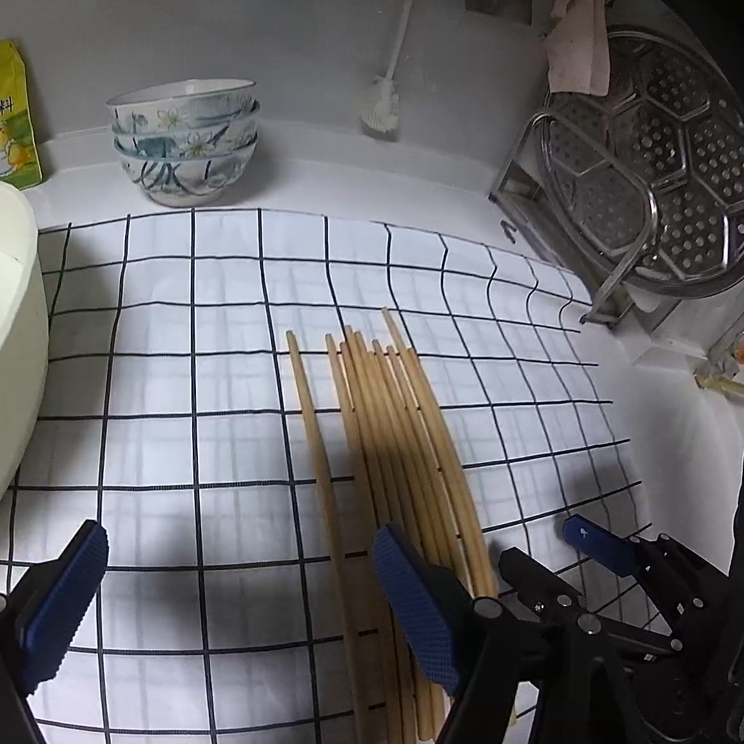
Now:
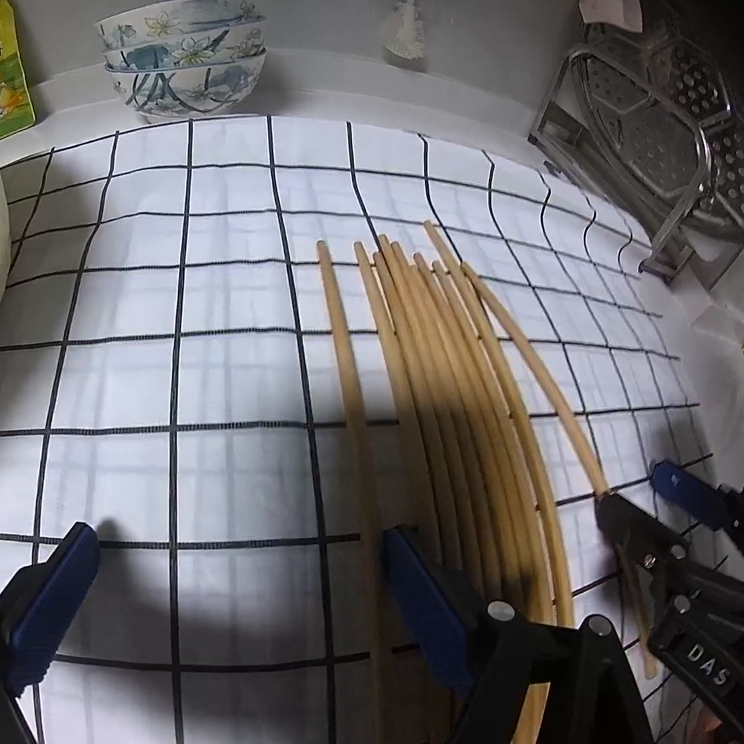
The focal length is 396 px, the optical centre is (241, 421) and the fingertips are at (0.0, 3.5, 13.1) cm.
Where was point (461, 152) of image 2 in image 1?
[420, 238]
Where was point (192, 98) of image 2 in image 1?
[193, 185]
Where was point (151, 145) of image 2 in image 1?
[159, 233]
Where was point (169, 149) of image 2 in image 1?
[175, 239]
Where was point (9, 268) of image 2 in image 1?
[48, 346]
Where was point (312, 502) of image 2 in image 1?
[294, 536]
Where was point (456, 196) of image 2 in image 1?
[413, 279]
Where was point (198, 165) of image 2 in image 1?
[200, 256]
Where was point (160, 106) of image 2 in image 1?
[165, 190]
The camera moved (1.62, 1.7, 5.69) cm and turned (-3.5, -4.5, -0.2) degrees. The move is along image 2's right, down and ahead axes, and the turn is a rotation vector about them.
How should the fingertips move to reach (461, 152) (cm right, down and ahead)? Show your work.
Same point in image 1: (420, 238)
Lens distortion: too large to triangulate
Depth by eye ~ 17.5 cm
Right of the camera ~ 13.7 cm
Down from the camera ~ -16.7 cm
Offset = (right, down, depth) - fingertips = (13.7, -16.7, 17.5) - (0.0, 3.5, 13.1) = (13.7, -20.2, 4.4) cm
Would closing now pinch that exact spot? no
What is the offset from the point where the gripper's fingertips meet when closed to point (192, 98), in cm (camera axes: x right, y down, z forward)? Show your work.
Same point in image 1: (193, 185)
Lens distortion: too large to triangulate
Depth by eye ~ 19.4 cm
Right of the camera ~ -3.2 cm
Down from the camera ~ -21.2 cm
Offset = (right, down, depth) - fingertips = (-3.2, -21.2, 19.4) - (0.0, 3.5, 13.1) = (-3.2, -24.7, 6.3) cm
Would closing now pinch that exact spot? no
